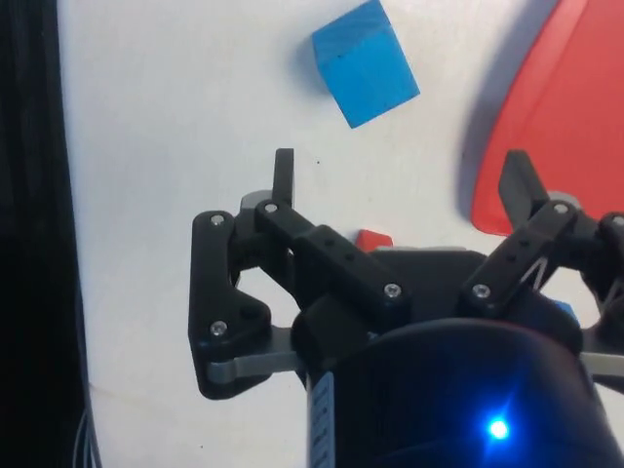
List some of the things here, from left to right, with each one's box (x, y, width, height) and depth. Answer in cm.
1. blue block: [312, 0, 107, 128], 35.2 cm
2. red block: [355, 229, 38, 24], 49.6 cm
3. red plastic tray: [472, 0, 152, 234], 43.8 cm

